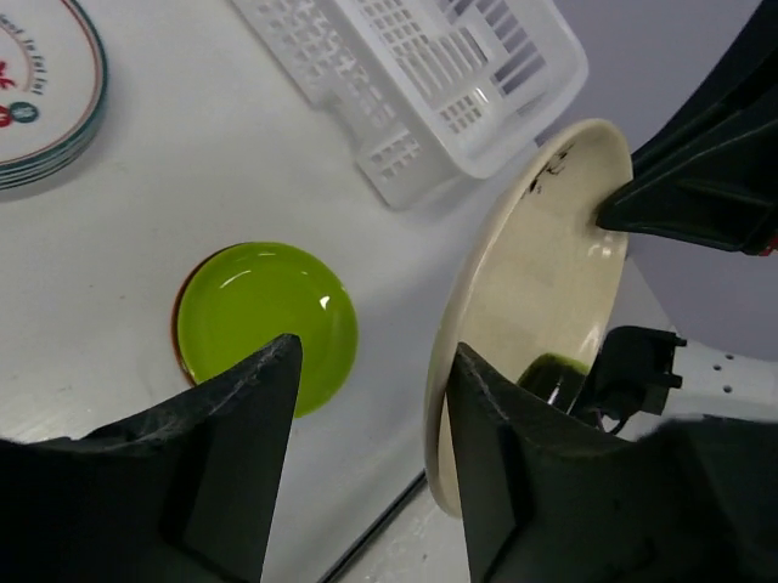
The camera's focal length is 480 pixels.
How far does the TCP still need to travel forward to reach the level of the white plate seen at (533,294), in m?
About 0.049 m along the axis.
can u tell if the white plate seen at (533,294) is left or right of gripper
Going by the photo, right.
